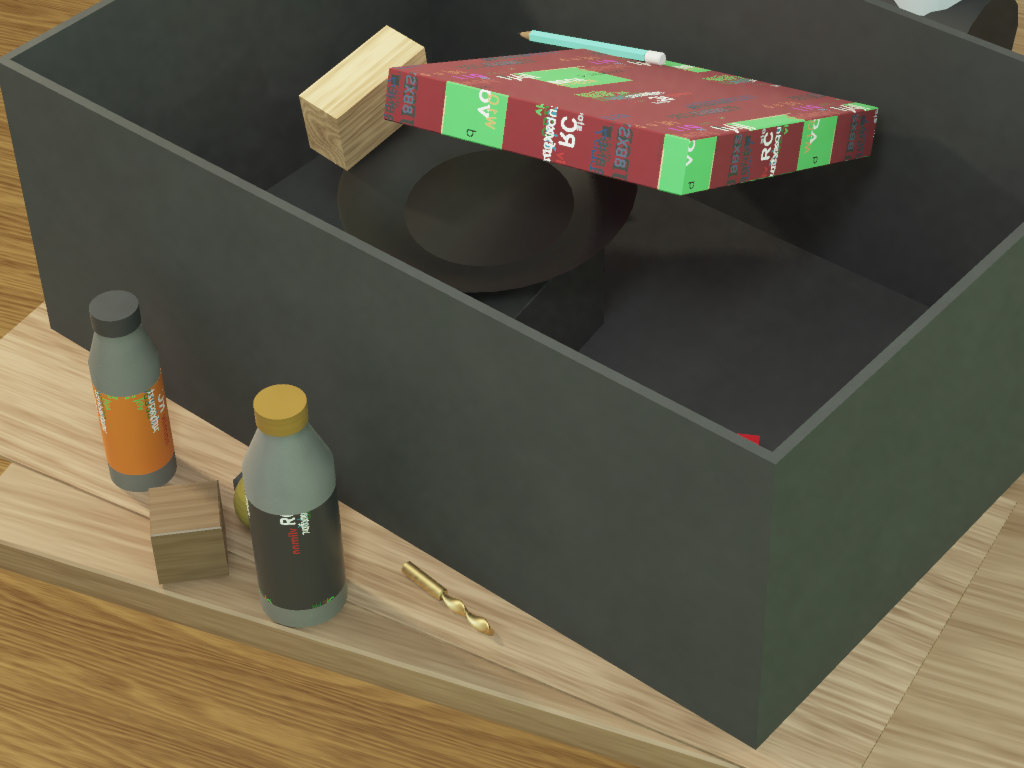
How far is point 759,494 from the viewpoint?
114.9 cm

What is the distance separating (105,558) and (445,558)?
213mm

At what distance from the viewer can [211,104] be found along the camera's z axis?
159.6 centimetres

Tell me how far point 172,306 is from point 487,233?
8.28 inches

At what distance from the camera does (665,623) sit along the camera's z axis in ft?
4.152

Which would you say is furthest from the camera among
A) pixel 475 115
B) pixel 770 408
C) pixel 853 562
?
pixel 770 408

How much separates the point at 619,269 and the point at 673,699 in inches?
15.72

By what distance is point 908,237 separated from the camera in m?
1.539

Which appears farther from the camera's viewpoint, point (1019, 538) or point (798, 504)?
point (1019, 538)

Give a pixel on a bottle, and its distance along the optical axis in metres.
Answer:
(129, 395), 1.392 metres

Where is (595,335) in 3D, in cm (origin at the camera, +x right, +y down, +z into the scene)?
(5.7, -3.3, 154.7)

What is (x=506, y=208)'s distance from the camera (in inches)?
58.92

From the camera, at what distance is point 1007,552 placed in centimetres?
138.7

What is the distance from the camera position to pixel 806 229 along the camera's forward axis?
160.0cm

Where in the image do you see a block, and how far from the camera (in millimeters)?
[188,532], 1357 millimeters

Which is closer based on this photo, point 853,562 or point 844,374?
point 853,562

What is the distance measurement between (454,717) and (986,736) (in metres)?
0.971

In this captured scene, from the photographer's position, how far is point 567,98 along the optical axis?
4.435 feet

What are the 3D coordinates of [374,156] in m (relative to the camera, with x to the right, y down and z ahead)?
(-0.093, -0.153, 1.521)
